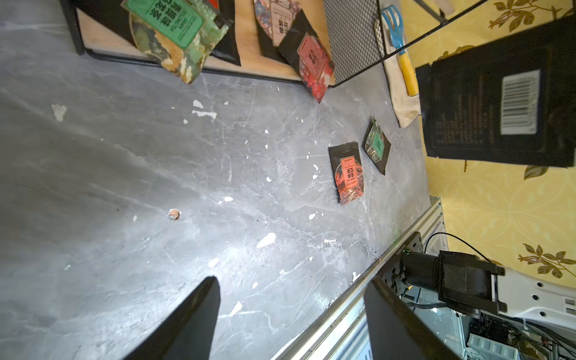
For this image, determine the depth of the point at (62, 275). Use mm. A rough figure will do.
about 138 mm

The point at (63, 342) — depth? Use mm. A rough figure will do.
about 136 mm

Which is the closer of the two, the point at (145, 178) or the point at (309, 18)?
the point at (145, 178)

